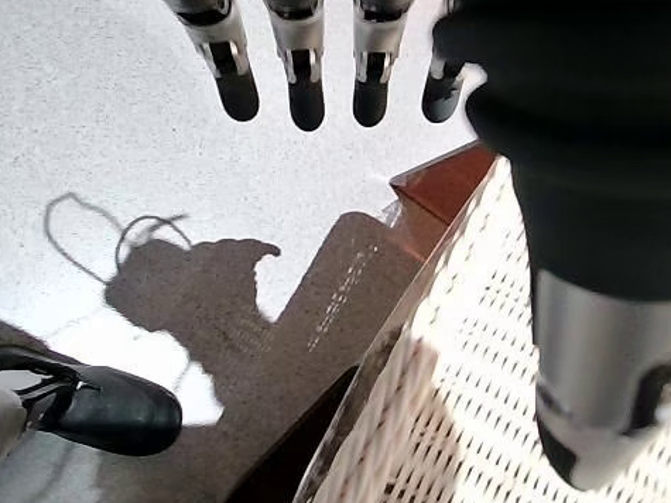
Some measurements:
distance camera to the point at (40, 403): 36.4 centimeters
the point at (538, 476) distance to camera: 20.5 centimeters
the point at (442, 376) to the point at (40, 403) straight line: 34.5 centimeters
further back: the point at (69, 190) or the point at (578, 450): The point at (69, 190)
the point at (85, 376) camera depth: 42.0 centimeters
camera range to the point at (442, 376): 19.7 centimeters
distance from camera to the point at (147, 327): 46.8 centimeters
